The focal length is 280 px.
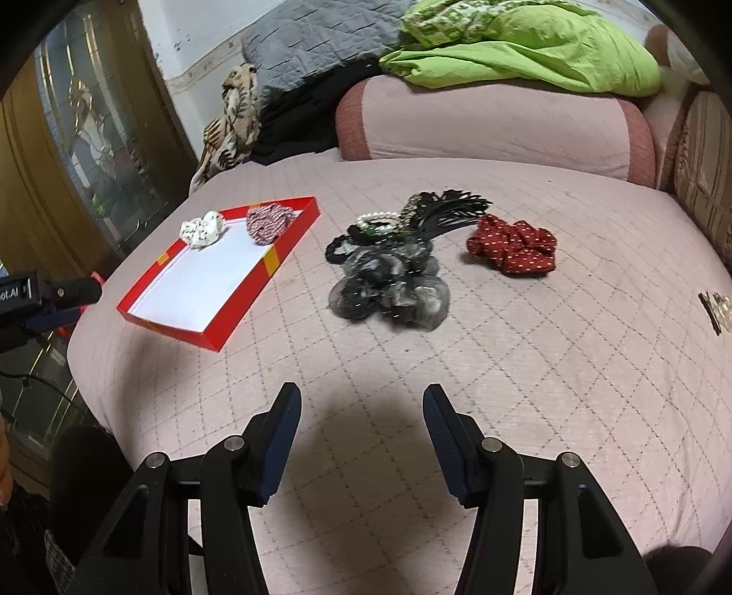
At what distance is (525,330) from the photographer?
200mm

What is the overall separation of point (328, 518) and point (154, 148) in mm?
1415

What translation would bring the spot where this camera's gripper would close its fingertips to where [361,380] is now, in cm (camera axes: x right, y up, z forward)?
(-0.1, -1.1, 7.4)

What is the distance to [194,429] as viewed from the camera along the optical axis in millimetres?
197

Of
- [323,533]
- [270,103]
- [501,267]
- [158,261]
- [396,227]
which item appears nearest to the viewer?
[323,533]

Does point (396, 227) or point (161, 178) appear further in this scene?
point (161, 178)

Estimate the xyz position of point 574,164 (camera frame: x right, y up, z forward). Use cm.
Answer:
(44.6, 31.6, 39.8)

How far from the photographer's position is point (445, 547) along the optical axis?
113mm

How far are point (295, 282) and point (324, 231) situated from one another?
10.1 centimetres

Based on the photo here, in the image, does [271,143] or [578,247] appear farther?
[271,143]

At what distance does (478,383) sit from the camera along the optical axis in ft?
0.594

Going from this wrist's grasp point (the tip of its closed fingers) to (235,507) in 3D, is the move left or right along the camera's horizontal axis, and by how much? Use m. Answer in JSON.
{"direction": "left", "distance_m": 0.030}

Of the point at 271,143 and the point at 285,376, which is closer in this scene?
the point at 285,376

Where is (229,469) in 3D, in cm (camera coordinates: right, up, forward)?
(-3.6, -4.2, 6.2)

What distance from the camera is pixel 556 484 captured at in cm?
5.7

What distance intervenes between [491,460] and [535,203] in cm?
38.1

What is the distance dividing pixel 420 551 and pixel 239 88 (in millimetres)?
1106

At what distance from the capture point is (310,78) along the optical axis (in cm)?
58.0

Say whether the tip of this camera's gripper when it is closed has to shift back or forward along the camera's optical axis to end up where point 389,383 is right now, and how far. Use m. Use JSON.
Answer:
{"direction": "forward", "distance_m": 0.068}

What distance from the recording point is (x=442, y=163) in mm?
472

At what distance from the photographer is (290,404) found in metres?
0.103

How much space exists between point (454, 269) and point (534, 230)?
0.100 metres

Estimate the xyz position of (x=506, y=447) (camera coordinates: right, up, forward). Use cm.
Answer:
(4.6, -4.2, 7.4)

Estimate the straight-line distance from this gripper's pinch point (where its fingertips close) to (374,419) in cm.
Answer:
6.0

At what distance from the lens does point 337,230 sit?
1.182ft

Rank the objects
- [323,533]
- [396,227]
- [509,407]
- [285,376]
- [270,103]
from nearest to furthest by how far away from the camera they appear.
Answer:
[323,533] < [509,407] < [285,376] < [396,227] < [270,103]

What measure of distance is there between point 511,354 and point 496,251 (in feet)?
0.333
